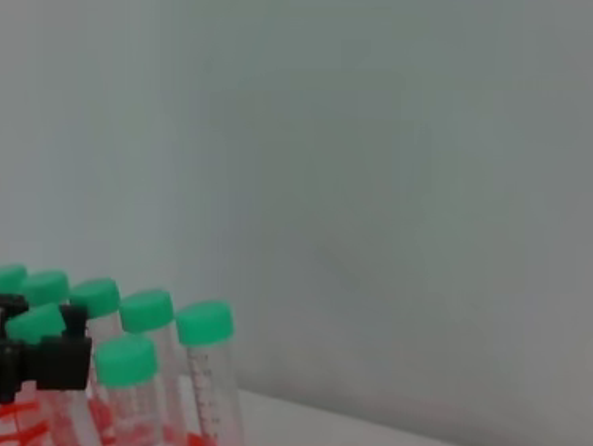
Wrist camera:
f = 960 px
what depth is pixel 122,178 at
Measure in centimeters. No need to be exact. That's 63 centimeters.
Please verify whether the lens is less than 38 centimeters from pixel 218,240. No.
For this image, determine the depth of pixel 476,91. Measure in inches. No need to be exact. That's 17 inches.
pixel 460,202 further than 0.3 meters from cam Yes.
